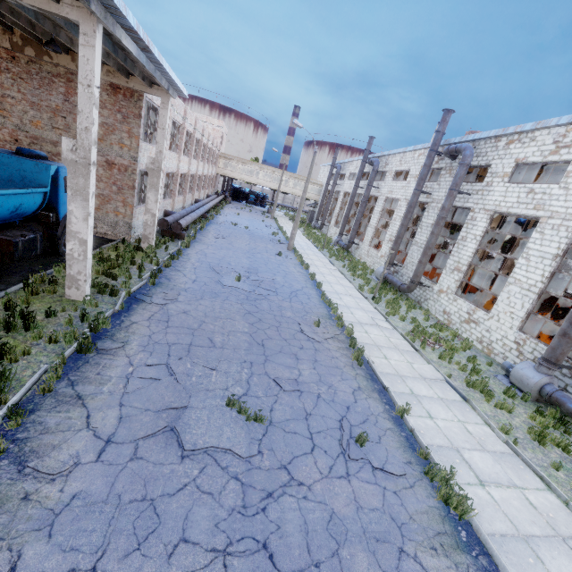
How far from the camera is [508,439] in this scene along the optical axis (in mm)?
8477

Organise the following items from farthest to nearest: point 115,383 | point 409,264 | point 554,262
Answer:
point 409,264 → point 554,262 → point 115,383

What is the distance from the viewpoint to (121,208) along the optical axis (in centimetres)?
1575

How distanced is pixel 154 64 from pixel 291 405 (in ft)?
40.9

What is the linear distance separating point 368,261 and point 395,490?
82.4ft

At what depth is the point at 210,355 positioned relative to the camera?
336 inches

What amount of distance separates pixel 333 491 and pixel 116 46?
1445cm

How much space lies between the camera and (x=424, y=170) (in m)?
21.0

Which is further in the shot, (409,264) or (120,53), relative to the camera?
(409,264)

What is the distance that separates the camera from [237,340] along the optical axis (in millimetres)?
9648

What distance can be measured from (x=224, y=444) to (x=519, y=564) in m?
5.77

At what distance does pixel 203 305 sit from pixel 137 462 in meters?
6.85

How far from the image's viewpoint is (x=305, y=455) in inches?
241

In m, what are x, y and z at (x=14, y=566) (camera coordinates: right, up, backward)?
(-3.35, -3.46, -3.53)

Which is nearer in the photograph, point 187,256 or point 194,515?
point 194,515

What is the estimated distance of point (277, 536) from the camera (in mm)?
4566

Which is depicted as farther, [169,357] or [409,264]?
[409,264]

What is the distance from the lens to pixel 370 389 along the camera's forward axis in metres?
9.03

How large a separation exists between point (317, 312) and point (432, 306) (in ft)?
31.9

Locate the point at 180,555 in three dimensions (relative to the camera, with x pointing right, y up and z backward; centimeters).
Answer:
(-148, -381, -404)

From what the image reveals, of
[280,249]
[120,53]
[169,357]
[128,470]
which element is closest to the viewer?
[128,470]

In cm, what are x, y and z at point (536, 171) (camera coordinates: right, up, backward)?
(1815, 831, -2070)

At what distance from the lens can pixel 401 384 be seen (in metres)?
9.76
